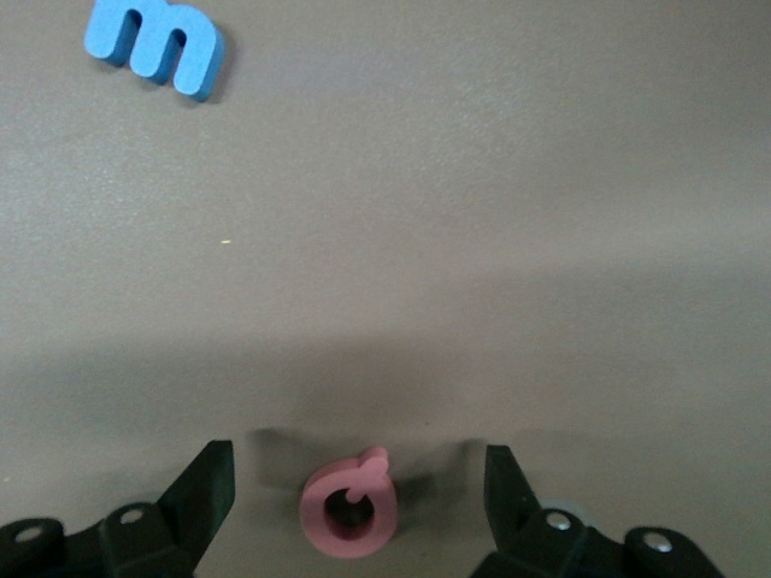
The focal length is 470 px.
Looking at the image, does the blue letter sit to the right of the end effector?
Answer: No
